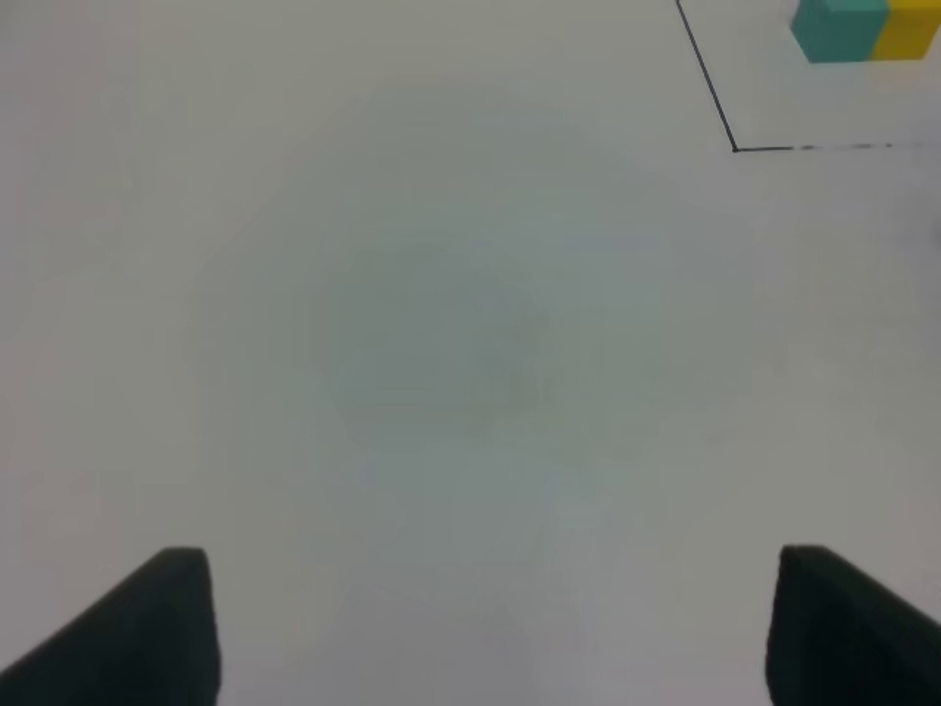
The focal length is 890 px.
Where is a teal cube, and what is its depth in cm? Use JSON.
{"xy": [834, 30], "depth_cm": 56.3}
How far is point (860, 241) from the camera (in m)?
0.488
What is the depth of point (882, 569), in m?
0.374
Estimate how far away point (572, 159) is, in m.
0.519
